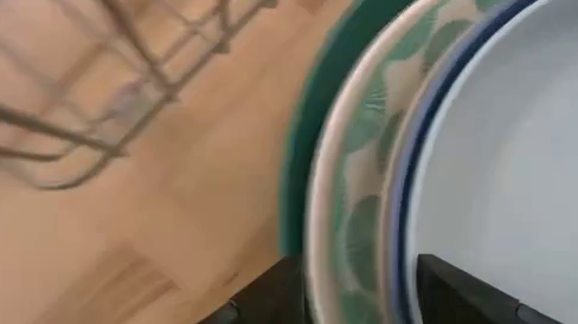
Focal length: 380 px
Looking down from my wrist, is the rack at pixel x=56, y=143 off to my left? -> Yes
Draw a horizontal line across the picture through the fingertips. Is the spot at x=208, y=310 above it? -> No
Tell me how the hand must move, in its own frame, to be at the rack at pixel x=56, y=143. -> Left: 4.8 in / up: 1.0 in / forward: 2.2 in
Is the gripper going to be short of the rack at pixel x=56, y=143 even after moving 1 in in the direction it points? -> Yes
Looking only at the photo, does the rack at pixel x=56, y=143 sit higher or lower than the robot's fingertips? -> Higher
